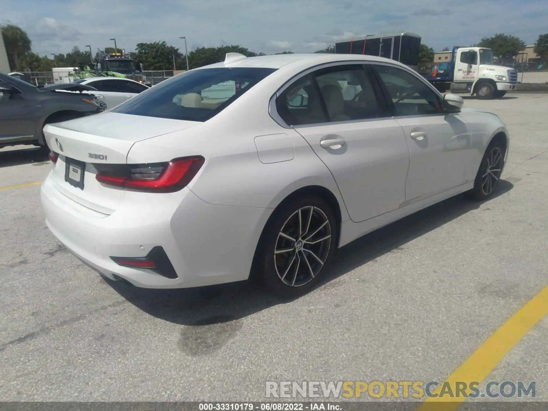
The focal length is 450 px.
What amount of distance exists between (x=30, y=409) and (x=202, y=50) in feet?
194

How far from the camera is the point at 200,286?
9.40 feet

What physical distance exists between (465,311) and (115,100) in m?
10.7

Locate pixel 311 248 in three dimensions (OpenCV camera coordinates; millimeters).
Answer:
(269, 311, 3270)

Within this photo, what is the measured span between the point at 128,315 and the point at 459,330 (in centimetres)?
216

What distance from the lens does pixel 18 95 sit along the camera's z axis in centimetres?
796

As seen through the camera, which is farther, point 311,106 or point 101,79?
point 101,79

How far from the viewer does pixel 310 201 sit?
309 centimetres

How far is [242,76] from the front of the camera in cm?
328

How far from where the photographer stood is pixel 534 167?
23.9 feet

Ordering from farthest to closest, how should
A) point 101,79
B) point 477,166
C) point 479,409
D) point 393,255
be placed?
point 101,79
point 477,166
point 393,255
point 479,409

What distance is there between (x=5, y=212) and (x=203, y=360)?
3.87m

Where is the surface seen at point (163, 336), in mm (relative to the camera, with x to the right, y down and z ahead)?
(-687, 816, 2823)

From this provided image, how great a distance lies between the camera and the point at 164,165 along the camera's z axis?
2.48 meters

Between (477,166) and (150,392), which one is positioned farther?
(477,166)

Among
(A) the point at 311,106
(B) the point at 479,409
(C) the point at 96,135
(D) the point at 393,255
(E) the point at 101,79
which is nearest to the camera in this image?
(B) the point at 479,409

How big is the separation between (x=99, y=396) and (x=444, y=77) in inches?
1016

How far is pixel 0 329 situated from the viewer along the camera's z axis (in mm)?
2899

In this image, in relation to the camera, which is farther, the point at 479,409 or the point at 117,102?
the point at 117,102

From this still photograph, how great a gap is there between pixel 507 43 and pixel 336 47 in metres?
62.4

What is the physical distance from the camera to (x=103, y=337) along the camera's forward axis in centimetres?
280

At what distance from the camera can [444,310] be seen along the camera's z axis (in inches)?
120

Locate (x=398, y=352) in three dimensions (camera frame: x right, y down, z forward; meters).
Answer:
(0.72, 0.86, 2.63)
